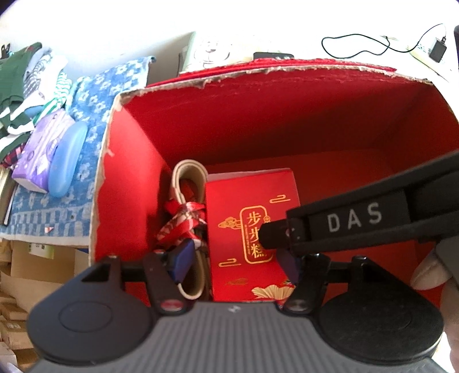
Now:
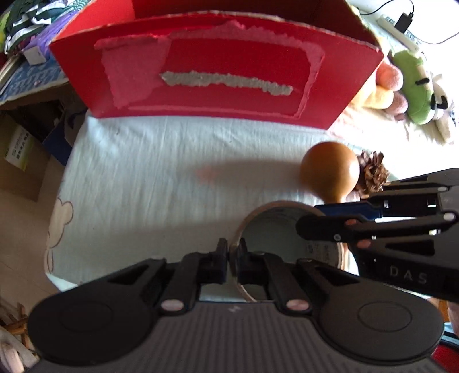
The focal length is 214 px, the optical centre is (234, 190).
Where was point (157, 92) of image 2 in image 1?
hidden
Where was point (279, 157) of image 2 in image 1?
hidden
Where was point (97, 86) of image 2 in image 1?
hidden
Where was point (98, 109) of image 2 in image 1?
hidden
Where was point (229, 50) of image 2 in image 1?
hidden
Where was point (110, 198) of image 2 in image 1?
out of view
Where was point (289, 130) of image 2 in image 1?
hidden
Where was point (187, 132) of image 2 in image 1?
hidden
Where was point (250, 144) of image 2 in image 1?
hidden
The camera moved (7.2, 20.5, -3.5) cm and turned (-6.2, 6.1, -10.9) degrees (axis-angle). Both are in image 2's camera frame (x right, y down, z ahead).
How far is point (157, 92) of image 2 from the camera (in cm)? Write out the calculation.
In image 1: hidden, so can't triangulate
Estimated depth ≈ 18.4 cm
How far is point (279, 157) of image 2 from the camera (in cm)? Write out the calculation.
In image 1: hidden, so can't triangulate
Estimated depth ≈ 22.3 cm
